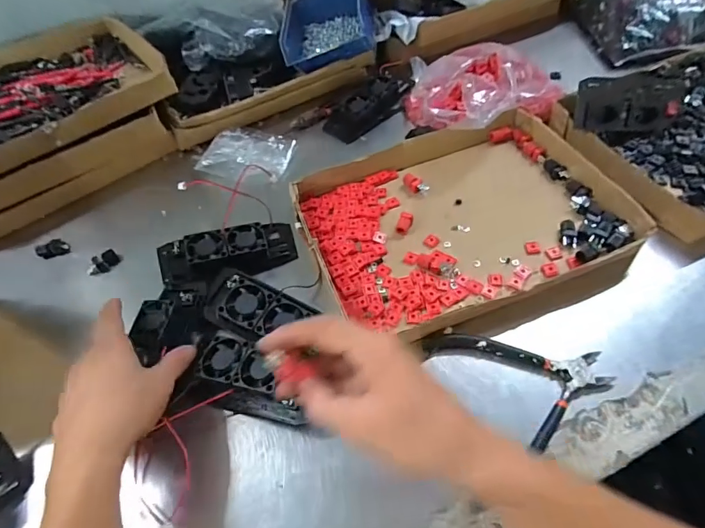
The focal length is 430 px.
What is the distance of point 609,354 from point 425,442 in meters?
0.233

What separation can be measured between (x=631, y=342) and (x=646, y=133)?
0.945 feet

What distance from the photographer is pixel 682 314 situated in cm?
39.2

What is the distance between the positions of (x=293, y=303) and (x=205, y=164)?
0.257 m

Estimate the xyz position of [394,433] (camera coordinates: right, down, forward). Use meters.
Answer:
(0.023, 0.093, 0.238)

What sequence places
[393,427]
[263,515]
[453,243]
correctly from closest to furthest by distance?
[393,427], [263,515], [453,243]

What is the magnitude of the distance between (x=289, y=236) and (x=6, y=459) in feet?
1.037

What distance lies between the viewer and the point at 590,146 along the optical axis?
1.640ft

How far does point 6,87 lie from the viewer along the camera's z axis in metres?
0.558

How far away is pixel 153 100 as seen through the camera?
0.546 meters

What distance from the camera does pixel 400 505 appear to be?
12.17 inches

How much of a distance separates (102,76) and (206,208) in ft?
0.820

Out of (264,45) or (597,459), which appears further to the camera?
(264,45)

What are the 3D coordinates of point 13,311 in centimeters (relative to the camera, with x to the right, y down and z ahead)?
(-38.7, 5.4, 49.6)

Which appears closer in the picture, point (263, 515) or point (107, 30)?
point (263, 515)

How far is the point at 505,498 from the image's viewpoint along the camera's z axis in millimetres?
253

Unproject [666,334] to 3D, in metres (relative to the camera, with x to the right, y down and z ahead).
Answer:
(0.276, 0.062, 0.380)

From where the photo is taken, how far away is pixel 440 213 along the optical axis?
0.490 m

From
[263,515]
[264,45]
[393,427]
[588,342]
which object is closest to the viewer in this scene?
[393,427]

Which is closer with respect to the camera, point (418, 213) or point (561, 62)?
point (418, 213)

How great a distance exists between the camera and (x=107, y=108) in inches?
20.43

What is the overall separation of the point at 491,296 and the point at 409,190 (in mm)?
169

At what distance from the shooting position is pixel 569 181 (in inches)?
19.11
